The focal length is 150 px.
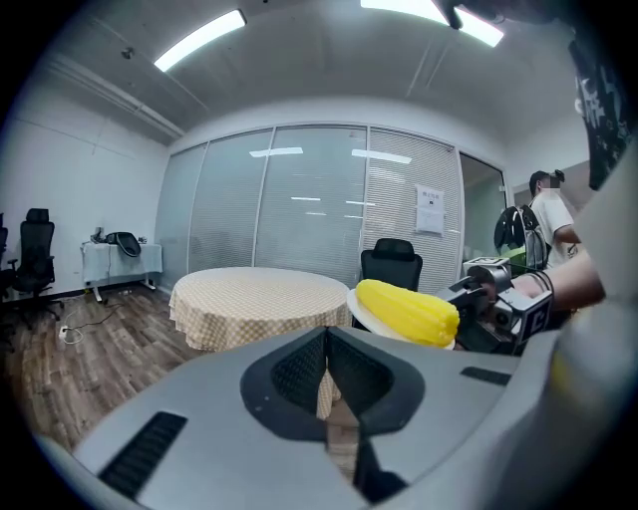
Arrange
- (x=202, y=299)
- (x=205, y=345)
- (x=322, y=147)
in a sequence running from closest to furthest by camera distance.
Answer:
(x=205, y=345), (x=202, y=299), (x=322, y=147)

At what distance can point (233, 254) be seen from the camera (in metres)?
1.546

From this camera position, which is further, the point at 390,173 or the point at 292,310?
the point at 390,173

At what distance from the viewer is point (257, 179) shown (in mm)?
1486

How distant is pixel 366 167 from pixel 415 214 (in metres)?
0.670

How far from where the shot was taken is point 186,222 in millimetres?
1618

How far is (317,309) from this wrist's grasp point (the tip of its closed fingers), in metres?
0.462

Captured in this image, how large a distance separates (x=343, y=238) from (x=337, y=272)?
1.077 feet

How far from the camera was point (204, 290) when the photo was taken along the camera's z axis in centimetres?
54.7

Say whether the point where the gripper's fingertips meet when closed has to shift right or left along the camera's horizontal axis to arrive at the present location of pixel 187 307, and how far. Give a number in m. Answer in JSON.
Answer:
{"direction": "left", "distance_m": 0.464}

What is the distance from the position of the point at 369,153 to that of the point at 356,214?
26.75 inches

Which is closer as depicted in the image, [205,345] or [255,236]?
[205,345]

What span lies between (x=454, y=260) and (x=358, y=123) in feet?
5.930

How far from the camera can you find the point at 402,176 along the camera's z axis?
51.34 inches

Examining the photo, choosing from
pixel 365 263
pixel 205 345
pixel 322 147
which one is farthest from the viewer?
pixel 322 147

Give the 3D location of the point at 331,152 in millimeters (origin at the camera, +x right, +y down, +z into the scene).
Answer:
(105, -1076, 1383)

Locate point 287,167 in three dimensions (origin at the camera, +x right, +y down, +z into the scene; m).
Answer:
(-0.359, -0.939, 1.444)

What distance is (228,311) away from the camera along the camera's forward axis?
16.53 inches

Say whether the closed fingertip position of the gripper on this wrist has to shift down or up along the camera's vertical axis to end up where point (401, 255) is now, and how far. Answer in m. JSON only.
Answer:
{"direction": "up", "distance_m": 0.056}

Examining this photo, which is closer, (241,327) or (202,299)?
(241,327)

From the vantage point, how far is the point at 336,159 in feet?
4.528

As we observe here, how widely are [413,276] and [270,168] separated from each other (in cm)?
175.5

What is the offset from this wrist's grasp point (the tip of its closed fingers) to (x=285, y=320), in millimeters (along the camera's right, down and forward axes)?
(-120, 149, 333)

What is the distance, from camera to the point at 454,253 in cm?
126.8

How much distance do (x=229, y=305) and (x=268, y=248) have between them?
1085mm

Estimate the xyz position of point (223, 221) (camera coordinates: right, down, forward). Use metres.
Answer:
(-1.137, -0.400, 1.550)

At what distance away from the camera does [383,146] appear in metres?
1.313
